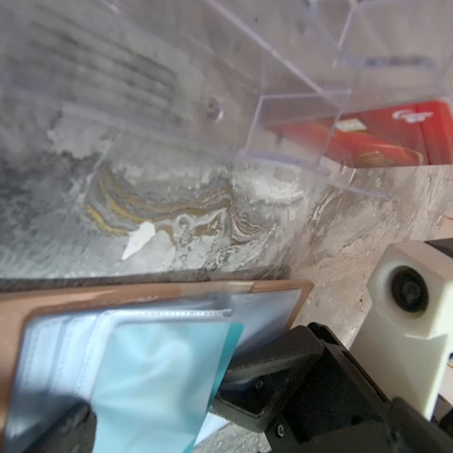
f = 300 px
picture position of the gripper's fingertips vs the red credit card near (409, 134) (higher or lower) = lower
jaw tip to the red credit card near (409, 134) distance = 0.10m
